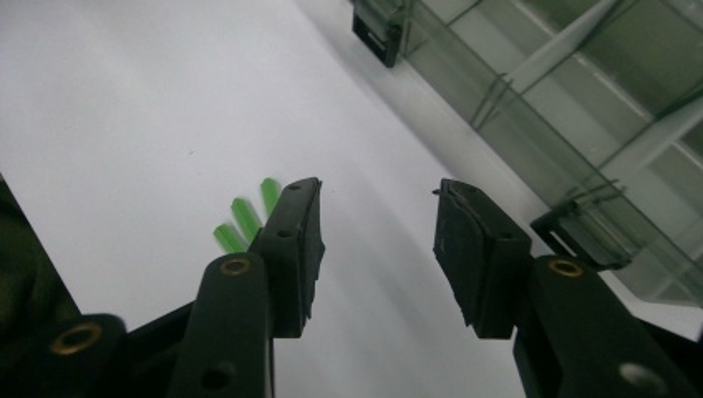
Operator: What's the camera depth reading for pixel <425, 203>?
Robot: 155 mm
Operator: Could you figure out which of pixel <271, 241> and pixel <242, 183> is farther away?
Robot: pixel <242, 183>
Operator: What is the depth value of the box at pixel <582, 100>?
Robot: 159 mm
